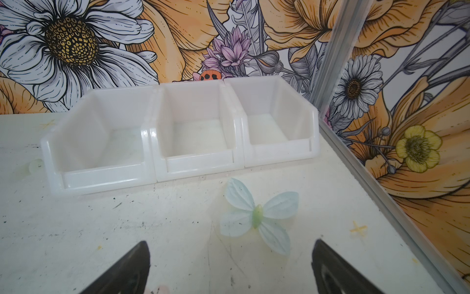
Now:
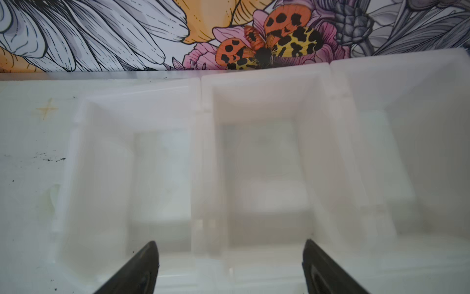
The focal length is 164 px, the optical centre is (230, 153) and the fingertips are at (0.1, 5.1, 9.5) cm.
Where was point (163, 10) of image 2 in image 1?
[145, 71]
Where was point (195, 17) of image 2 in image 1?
[162, 75]
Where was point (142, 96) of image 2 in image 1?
[125, 93]
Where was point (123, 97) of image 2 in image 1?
[113, 93]
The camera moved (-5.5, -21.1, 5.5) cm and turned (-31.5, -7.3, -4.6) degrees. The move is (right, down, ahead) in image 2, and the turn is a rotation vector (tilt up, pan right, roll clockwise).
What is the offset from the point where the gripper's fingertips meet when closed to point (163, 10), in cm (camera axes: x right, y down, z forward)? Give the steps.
Same point in image 1: (145, 71)
Lens distortion: small, but non-square pixels can throw off triangulation
Depth: about 19.3 cm
Right of the camera: about -7.9 cm
Down from the camera: about -15.7 cm
Offset = (right, down, depth) - fingertips = (-7.9, -15.7, 19.3) - (0.1, 5.1, 9.5) = (-8.0, -20.8, 9.8) cm
Would the fingertips close on that exact spot? no
